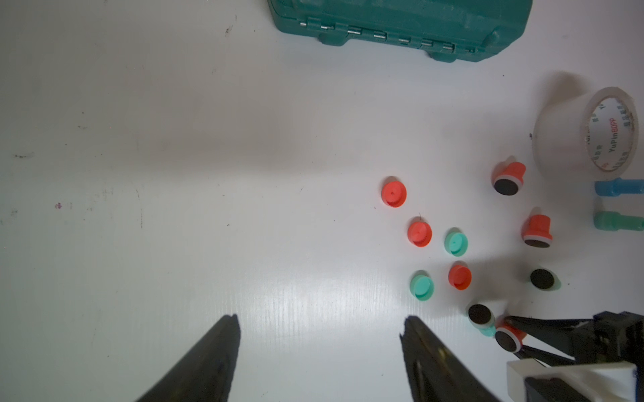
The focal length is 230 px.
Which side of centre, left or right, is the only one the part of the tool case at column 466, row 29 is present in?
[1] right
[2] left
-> 1
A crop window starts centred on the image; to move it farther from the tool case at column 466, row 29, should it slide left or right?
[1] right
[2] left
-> 2
